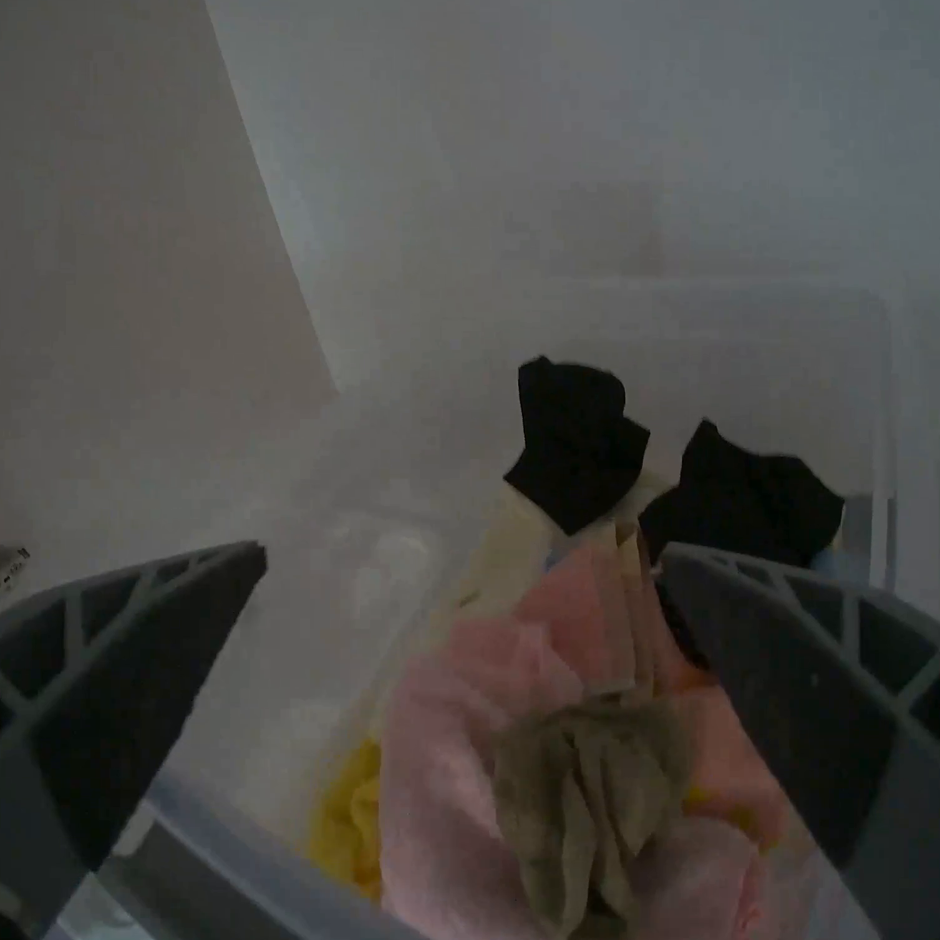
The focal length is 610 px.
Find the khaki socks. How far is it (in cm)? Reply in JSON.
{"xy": [589, 806], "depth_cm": 22.6}
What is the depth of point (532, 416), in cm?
46.4
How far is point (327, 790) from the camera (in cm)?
33.1
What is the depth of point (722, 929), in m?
0.192
